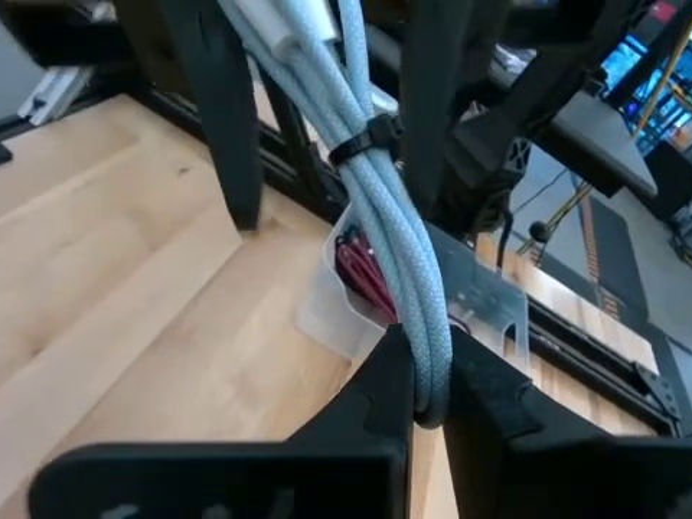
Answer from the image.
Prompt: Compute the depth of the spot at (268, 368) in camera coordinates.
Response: Roughly 36.3 cm

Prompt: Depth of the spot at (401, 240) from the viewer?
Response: Roughly 9.0 cm

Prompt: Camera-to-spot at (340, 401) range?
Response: Roughly 6.9 cm

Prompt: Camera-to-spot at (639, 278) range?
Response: Roughly 303.4 cm

